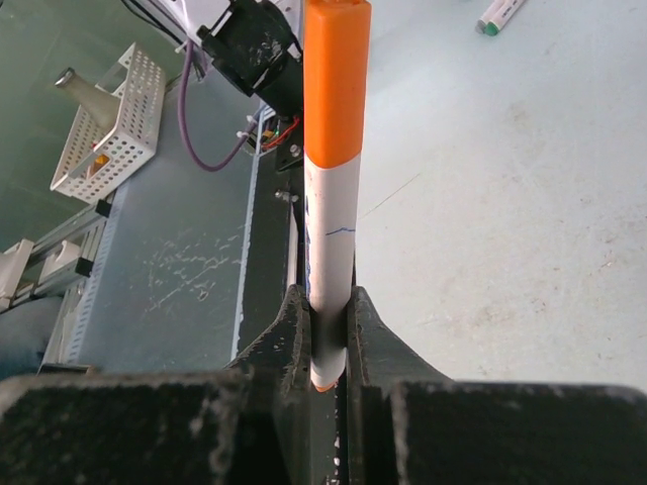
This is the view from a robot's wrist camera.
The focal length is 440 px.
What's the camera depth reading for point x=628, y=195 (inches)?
About 10.9 in
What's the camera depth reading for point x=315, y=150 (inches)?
About 3.7 in
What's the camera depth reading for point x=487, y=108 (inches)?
About 15.0 in
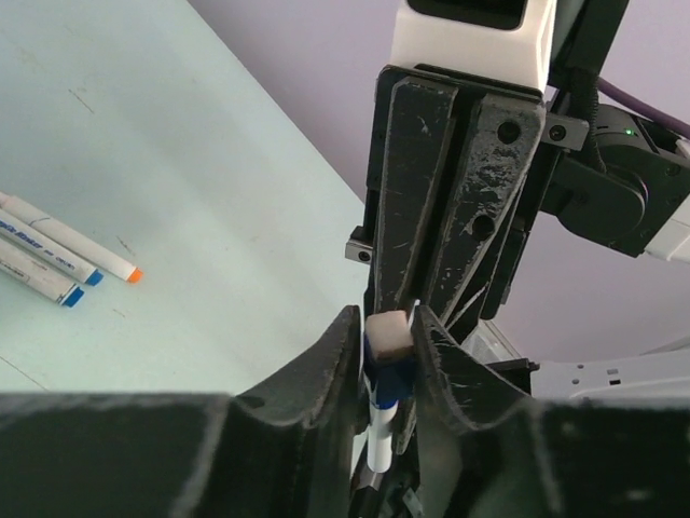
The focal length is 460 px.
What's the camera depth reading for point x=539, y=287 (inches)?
About 26.5 in
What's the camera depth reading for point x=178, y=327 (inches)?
About 14.6 in
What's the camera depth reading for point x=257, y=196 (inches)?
About 19.9 in
